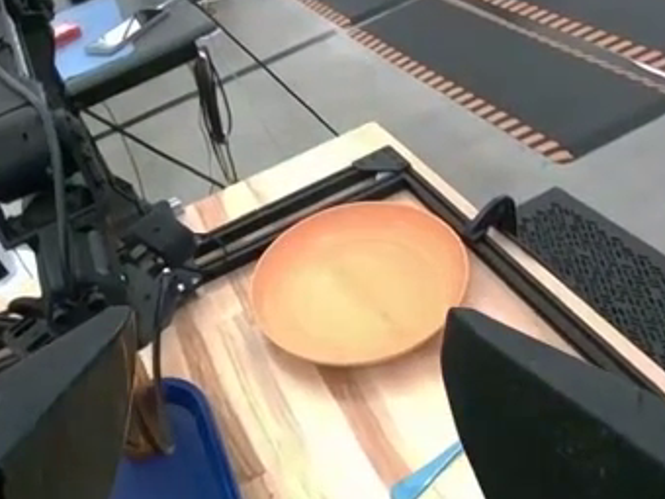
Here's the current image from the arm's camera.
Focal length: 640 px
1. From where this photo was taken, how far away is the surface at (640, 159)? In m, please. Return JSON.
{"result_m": 2.449}
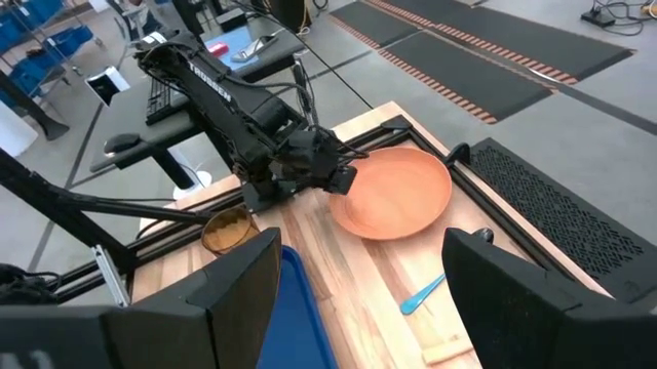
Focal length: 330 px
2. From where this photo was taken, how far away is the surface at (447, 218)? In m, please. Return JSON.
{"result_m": 0.635}
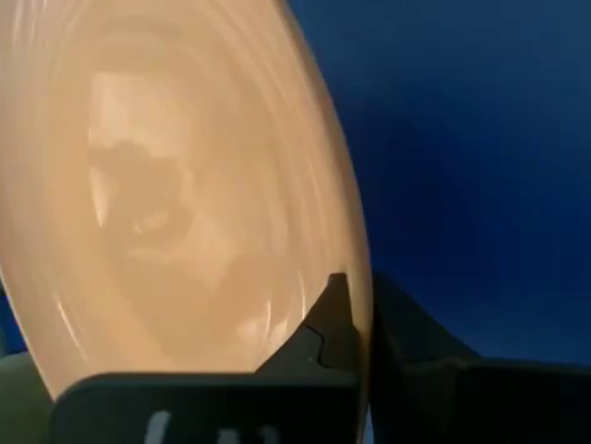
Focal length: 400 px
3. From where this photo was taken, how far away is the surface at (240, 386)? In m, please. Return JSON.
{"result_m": 0.034}
